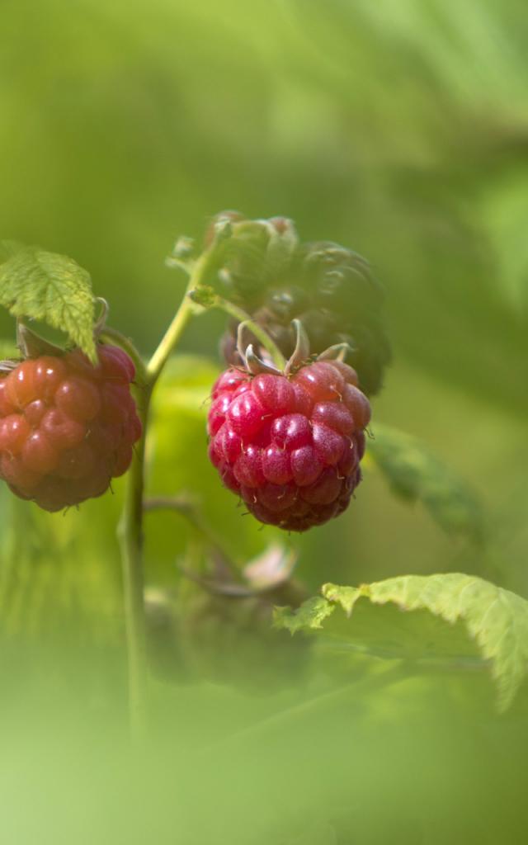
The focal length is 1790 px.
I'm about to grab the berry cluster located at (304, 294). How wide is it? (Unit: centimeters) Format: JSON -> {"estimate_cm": 1.7}
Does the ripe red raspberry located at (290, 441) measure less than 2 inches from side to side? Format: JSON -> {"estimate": true}
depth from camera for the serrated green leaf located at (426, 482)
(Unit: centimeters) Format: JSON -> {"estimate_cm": 24.2}
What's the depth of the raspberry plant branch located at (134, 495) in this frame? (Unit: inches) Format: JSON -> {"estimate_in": 7.2}
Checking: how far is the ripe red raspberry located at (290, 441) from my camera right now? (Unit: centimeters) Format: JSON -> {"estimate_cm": 18.2}
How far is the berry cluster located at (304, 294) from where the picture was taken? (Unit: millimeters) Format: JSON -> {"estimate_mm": 193}
